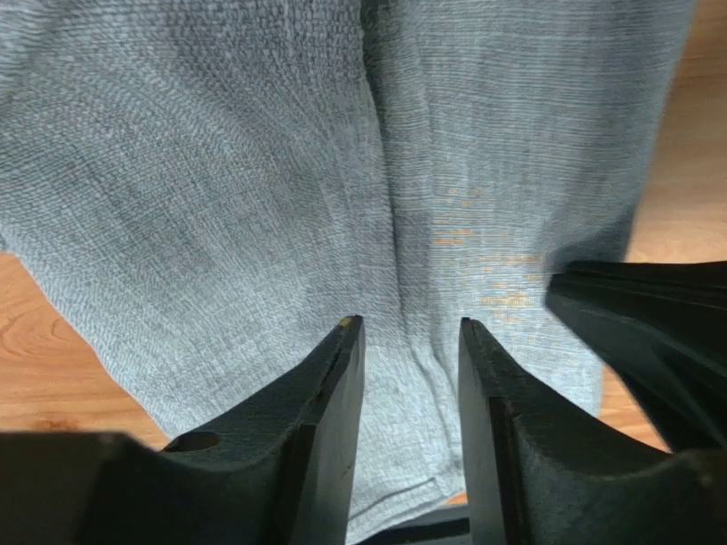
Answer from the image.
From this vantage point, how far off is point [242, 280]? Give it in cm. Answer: It's about 16.1 cm away.
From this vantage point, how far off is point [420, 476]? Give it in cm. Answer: It's about 23.5 cm away.
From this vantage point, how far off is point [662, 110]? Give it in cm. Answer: It's about 14.6 cm away.
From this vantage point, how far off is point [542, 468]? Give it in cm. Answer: It's about 5.9 cm away.
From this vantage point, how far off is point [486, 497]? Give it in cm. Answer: It's about 9.2 cm away.
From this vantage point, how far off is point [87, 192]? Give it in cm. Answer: It's about 13.2 cm away.
